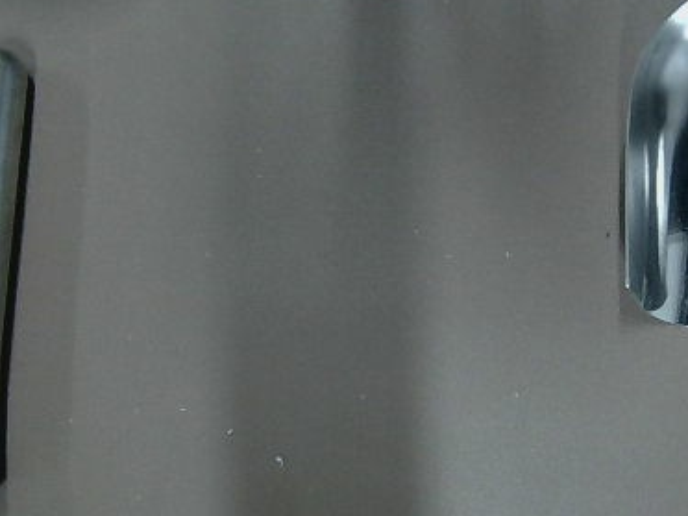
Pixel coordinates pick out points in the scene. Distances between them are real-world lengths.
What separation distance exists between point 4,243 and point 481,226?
8.67 inches

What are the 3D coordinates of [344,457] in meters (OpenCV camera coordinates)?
(0.001, 0.091, 0.395)

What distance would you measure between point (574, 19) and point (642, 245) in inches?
4.23

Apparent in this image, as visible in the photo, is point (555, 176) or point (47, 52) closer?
point (555, 176)

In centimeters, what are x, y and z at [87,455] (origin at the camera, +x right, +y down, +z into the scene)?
(-11.9, 9.3, 41.9)

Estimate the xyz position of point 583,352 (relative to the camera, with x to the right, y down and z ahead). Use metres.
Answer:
(0.107, 0.042, 0.373)

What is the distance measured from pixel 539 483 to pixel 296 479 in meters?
0.11

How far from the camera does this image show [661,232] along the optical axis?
347 millimetres

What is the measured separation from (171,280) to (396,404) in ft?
0.39

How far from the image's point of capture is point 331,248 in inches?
15.60

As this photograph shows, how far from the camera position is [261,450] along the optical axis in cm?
40.3

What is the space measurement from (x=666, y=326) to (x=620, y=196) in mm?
61

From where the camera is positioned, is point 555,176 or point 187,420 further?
point 187,420

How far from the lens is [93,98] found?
0.42 meters

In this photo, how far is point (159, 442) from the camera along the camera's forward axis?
0.41 m

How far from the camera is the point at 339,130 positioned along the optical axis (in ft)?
1.30

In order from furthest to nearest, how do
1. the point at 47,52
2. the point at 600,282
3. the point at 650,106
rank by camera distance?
the point at 47,52, the point at 600,282, the point at 650,106

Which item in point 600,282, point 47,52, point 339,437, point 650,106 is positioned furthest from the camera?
point 47,52

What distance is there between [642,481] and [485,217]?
13.7cm

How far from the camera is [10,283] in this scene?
42.7 centimetres

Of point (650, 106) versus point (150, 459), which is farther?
point (150, 459)

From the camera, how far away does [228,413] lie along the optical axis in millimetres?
406

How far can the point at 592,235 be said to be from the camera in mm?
372
